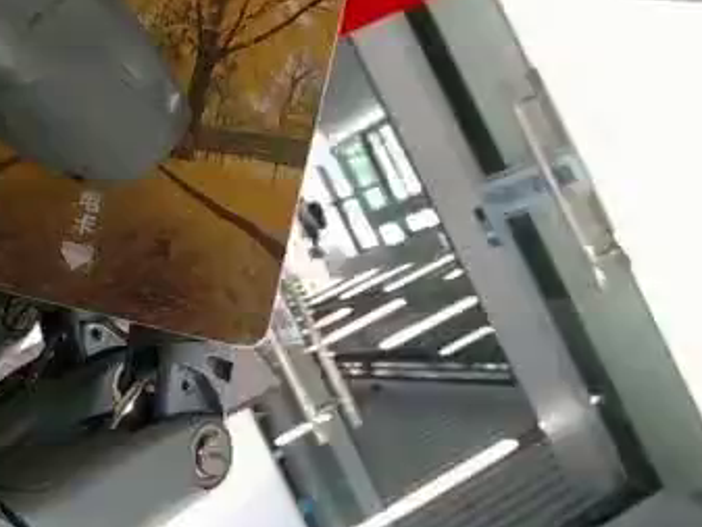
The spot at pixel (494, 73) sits 3586 mm from the camera.
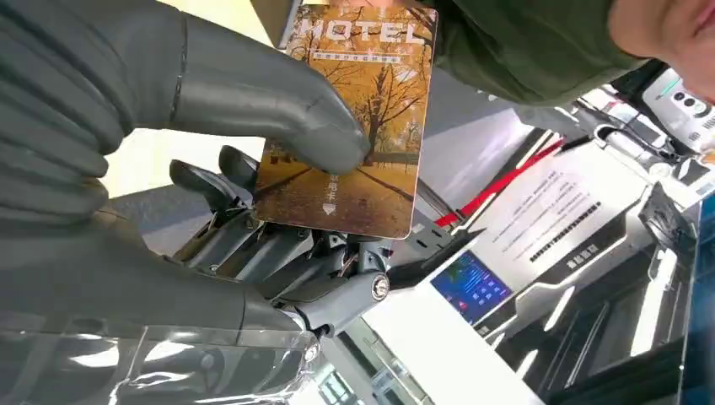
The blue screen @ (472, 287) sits 8838 mm from the camera.
